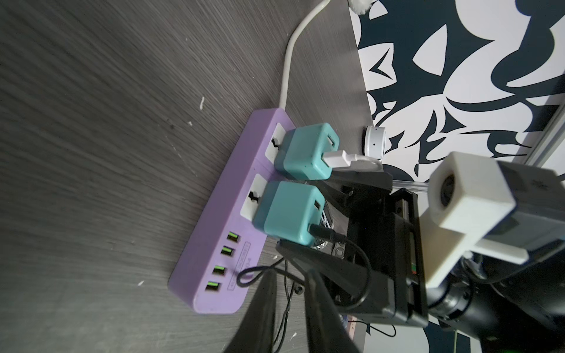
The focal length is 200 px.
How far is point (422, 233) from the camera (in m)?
0.151
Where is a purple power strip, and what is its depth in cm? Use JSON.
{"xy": [222, 219], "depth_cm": 14.1}
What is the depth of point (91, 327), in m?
0.104
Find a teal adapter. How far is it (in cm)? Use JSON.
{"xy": [291, 206], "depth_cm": 14.5}
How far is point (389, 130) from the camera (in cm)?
69.2
